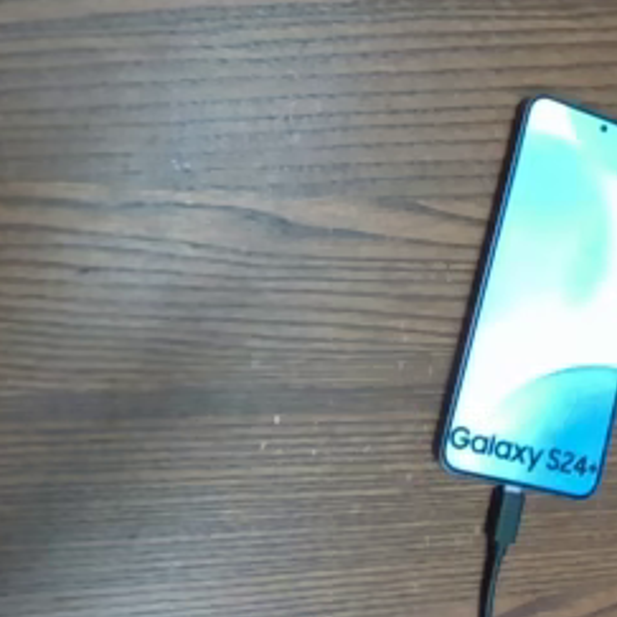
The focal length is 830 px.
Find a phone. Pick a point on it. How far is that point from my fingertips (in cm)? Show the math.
Where the fingertips would meet: pixel (326, 504), depth ~ 9.5 cm
Phone: pixel (526, 422), depth ~ 33.2 cm
Ahead = object depth - fingertip depth = 33.2 - 9.5 = 23.7 cm
Right of the fingertips ~ 7.8 cm
Down from the fingertips ~ 5.1 cm
Straight-line distance = sqrt(ahead**2 + right**2 + down**2) = sqrt(23.7**2 + 7.8**2 + 5.1**2) = 25.5 cm
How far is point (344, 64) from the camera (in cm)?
32.3
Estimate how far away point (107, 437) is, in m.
0.29
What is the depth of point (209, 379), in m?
0.30
